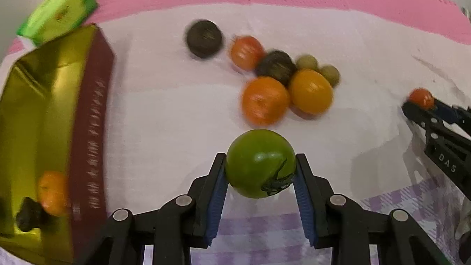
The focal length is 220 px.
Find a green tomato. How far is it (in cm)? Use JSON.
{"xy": [259, 157], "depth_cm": 10.0}
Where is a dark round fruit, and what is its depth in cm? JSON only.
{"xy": [205, 39], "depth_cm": 19.8}
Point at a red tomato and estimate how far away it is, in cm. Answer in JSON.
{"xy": [420, 96], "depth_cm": 18.6}
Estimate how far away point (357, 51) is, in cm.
23.9
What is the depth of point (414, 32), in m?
0.28
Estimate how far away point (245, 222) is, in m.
0.14
